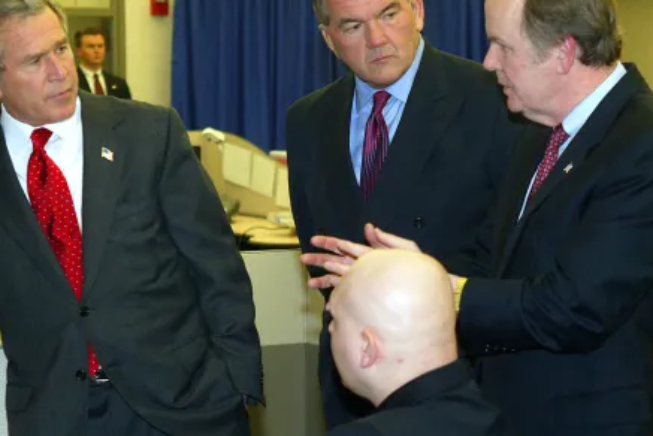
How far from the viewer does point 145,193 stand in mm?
2867

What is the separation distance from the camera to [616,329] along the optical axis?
96.8 inches

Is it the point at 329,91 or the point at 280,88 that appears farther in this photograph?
the point at 280,88

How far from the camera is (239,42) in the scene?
10.4 meters

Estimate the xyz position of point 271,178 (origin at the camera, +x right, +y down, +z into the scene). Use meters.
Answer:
(-0.31, -0.22, 7.95)

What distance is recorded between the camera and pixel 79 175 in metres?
2.85

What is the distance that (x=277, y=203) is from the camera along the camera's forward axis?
789 cm

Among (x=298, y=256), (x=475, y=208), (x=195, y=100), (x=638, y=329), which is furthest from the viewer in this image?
(x=195, y=100)

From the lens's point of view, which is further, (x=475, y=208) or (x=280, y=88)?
(x=280, y=88)

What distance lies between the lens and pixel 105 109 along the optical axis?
2.92 meters

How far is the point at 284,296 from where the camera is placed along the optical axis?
159 inches

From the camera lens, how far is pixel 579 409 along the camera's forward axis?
2.48 m

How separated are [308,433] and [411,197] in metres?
1.26

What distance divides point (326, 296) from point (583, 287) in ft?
2.85

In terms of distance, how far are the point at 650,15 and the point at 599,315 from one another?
10581 millimetres

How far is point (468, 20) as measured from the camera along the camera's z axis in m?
10.6

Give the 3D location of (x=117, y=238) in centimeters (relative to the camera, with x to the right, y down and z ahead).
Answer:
(-42, 4, 281)

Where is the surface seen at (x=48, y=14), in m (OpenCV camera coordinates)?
(-0.57, -0.42, 2.88)

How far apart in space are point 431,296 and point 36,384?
1075 millimetres

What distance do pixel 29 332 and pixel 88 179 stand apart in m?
0.33

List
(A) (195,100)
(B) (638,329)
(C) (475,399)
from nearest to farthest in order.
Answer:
(C) (475,399) → (B) (638,329) → (A) (195,100)

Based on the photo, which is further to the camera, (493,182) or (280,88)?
(280,88)

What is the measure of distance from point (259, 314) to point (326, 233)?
923 millimetres
